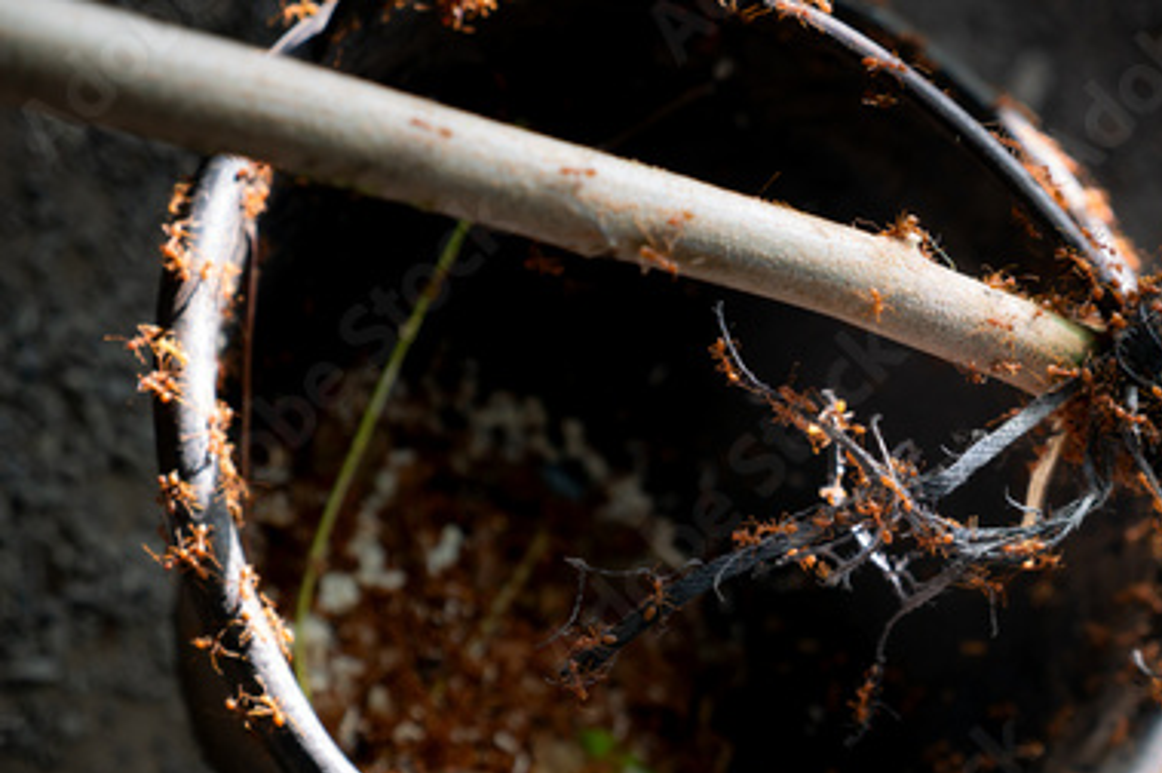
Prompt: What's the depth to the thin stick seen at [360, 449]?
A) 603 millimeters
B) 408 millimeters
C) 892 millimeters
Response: B)

